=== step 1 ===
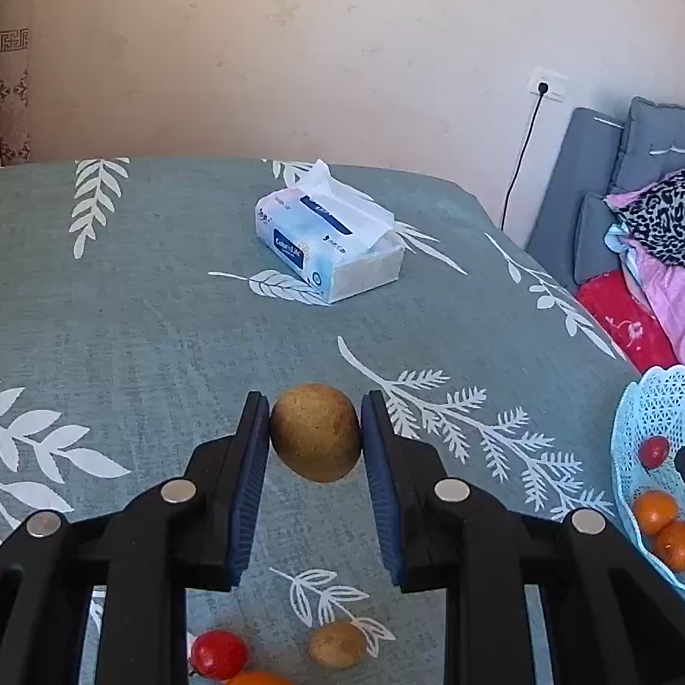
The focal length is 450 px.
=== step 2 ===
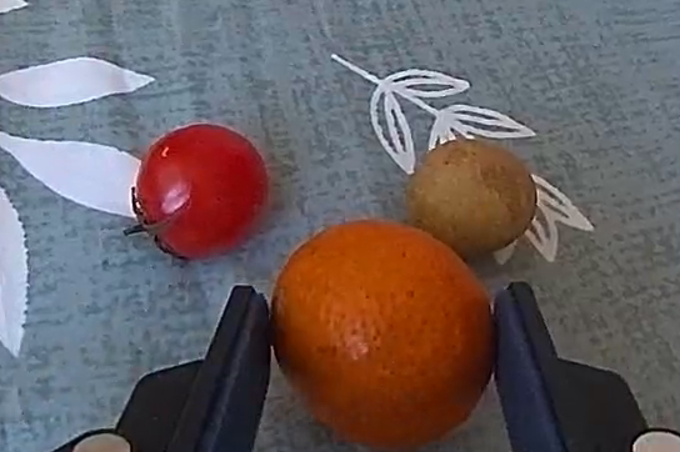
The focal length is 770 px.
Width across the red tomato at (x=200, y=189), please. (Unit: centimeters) 2.8
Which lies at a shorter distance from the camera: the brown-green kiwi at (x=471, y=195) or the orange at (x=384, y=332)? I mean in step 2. orange
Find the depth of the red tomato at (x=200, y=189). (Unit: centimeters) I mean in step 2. 14.8
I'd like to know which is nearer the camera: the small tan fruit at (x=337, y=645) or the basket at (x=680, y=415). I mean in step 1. small tan fruit
